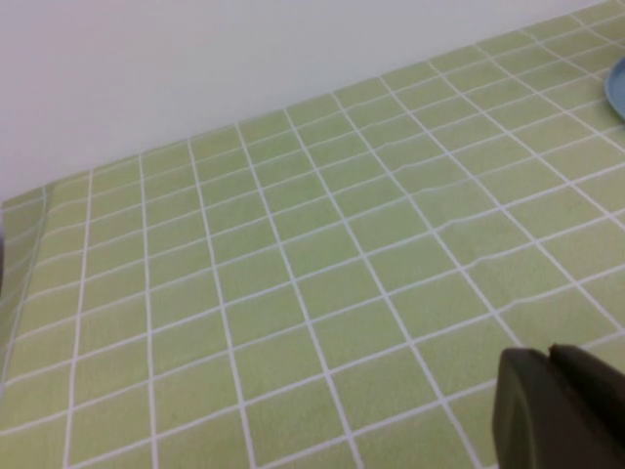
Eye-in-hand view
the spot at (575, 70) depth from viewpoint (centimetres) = 50
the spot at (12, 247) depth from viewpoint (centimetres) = 51
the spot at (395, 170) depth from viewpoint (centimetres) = 45
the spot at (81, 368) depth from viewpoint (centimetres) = 37
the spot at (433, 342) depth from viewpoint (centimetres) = 32
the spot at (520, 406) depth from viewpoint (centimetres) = 10
